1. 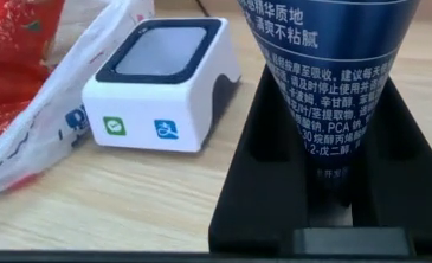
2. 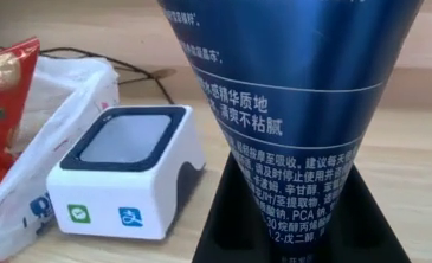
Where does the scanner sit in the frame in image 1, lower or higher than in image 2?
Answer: higher
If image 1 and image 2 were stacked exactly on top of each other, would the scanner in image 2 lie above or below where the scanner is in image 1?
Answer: below
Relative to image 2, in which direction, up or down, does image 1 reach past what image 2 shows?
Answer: down
